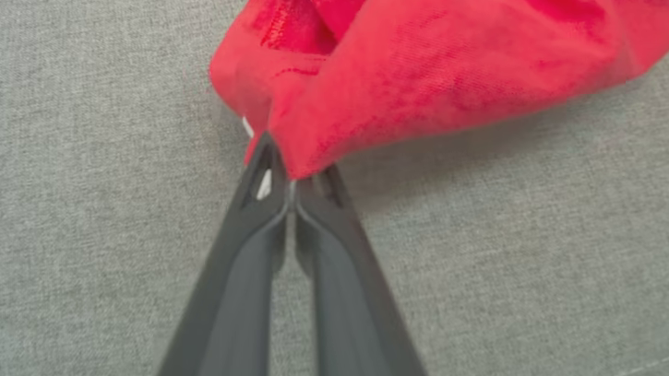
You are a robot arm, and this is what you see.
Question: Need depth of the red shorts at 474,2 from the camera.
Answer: 4.4 in

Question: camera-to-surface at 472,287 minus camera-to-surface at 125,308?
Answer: 0.8 in

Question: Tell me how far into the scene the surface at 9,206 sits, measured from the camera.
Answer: 5.5 in

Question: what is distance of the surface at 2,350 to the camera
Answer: 5.1 in

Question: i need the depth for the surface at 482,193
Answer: 6.6 in

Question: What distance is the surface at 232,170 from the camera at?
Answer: 6.1 in

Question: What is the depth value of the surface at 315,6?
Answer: 5.7 in

